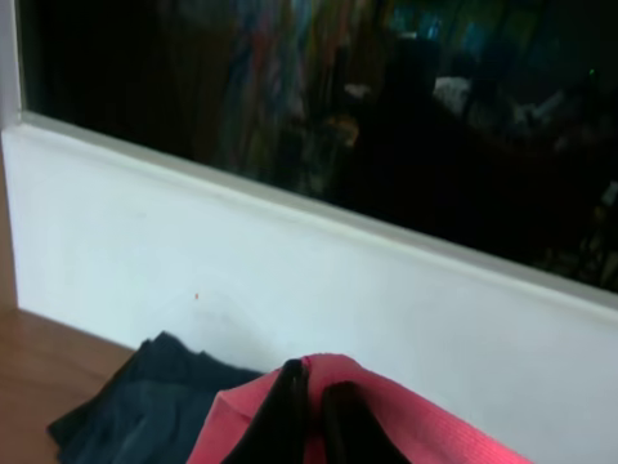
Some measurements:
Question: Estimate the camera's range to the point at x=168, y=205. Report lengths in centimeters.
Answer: 65.3cm

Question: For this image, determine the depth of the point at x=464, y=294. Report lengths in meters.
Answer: 0.611m

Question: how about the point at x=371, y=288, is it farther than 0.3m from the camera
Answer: Yes

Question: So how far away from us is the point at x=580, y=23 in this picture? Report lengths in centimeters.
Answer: 48.8cm

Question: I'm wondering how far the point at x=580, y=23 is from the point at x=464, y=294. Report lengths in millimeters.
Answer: 373mm

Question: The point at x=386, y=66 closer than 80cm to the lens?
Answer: Yes

